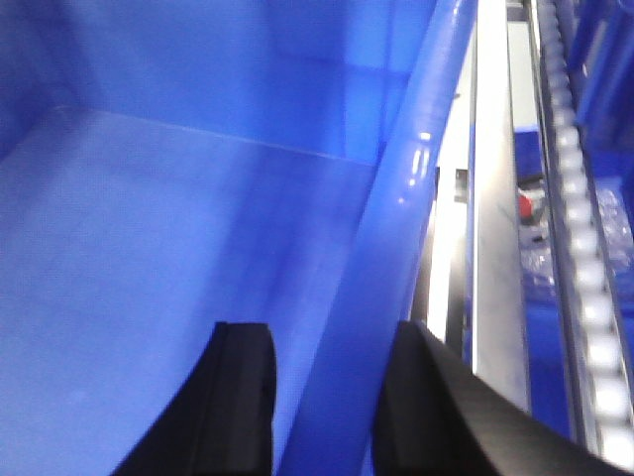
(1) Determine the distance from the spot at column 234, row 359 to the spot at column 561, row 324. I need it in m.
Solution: Just about 0.350 metres.
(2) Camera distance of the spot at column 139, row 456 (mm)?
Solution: 69 millimetres, roughly.
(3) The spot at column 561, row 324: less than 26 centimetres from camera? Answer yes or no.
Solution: No
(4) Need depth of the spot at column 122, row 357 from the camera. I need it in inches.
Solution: Close to 10.7 inches.
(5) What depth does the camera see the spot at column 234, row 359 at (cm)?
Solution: The spot at column 234, row 359 sits about 9.3 centimetres away.
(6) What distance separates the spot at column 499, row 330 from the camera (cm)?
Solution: Roughly 33.9 centimetres.
